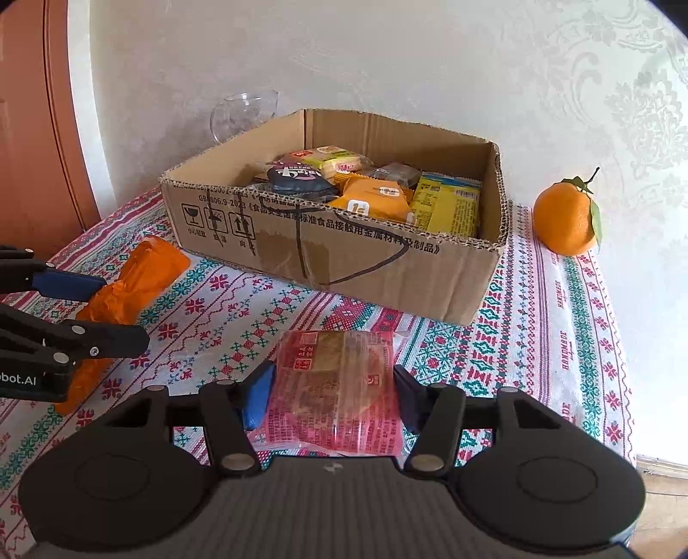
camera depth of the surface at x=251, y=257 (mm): 231
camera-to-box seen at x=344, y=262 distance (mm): 198
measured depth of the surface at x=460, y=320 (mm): 192
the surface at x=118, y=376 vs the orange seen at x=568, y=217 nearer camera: surface at x=118, y=376
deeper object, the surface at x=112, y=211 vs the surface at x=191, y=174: surface at x=112, y=211
